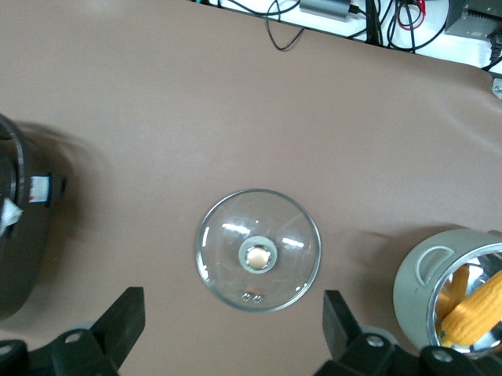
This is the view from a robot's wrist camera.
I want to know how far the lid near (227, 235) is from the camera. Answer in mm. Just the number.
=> 593
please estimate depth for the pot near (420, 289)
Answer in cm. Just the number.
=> 47.4
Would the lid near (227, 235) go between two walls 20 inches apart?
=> Yes.
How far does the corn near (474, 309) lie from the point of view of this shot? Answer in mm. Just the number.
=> 490
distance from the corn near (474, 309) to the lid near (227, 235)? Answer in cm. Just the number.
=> 43.6
